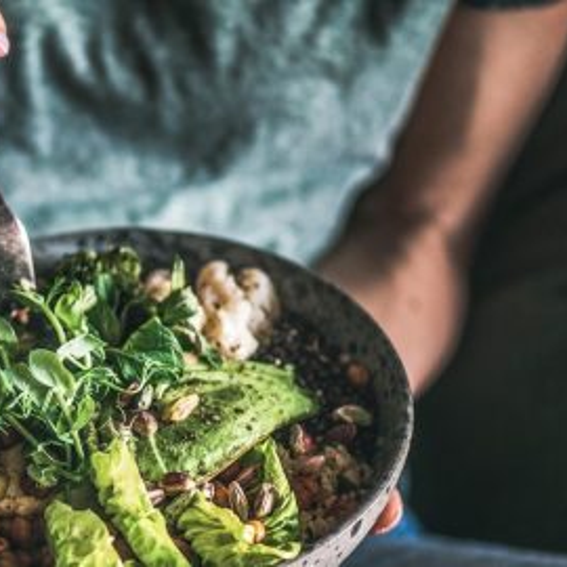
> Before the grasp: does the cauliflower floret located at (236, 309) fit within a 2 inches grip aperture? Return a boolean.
True
